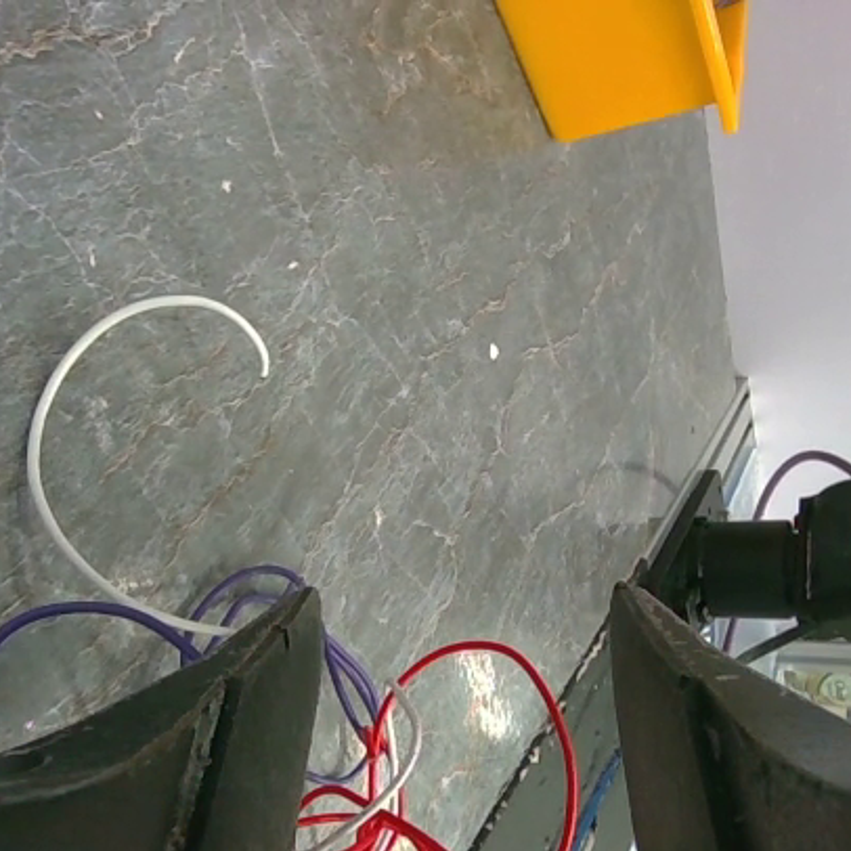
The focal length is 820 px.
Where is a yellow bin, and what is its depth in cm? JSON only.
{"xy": [611, 63], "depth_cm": 31.9}
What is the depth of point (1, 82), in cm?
14.2
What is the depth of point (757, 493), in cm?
80.3
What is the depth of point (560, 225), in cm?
37.2
